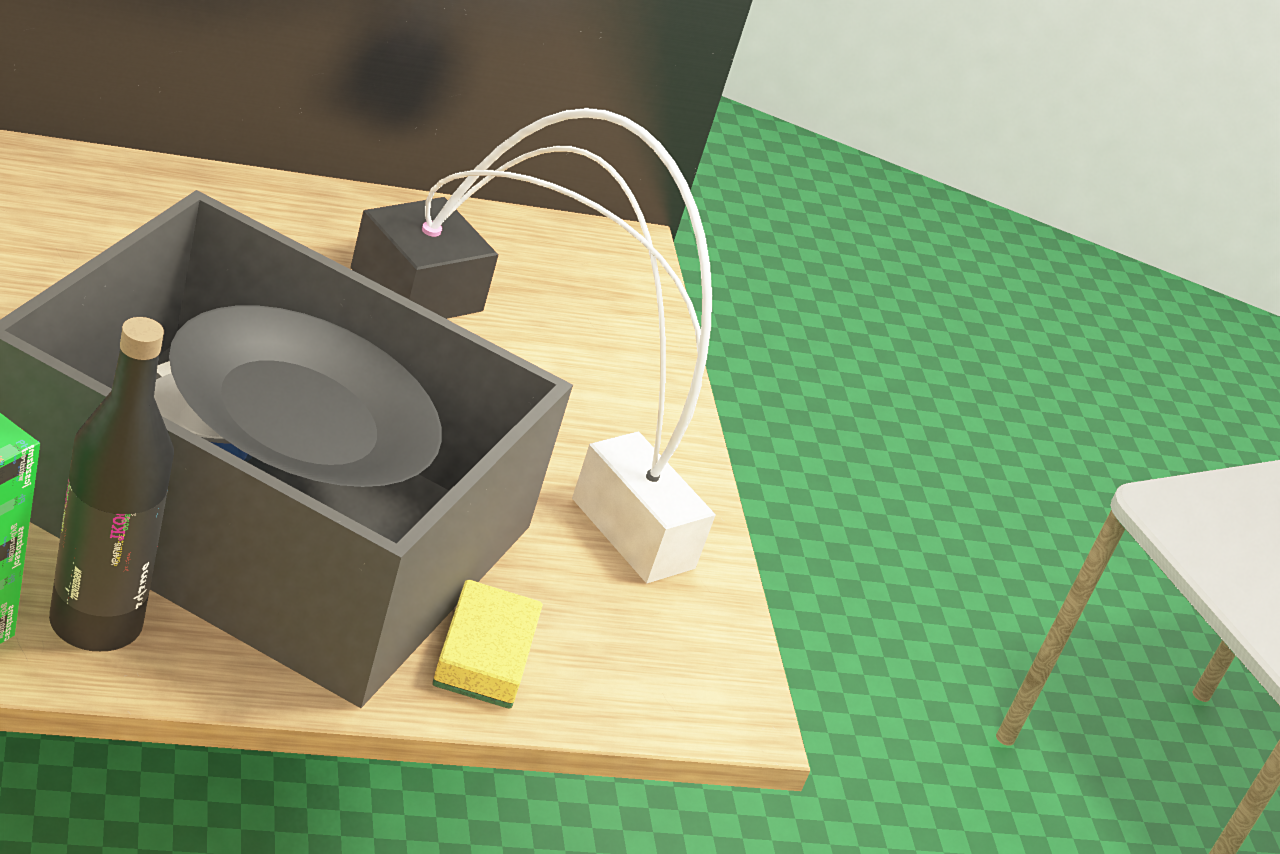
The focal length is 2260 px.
I need the width of the bottle. I need it in cm. Around 7cm across.
Planning a pinch grasp: is the sponge at pixel (487, 644) narrower than the 10cm finger gap? Write 1 for yes and 0 for no. 1
Say the depth of the sponge at pixel (487, 644). I need it in cm. 191cm from the camera.
camera to the bottle distance pls
I need it in cm. 174cm from the camera.
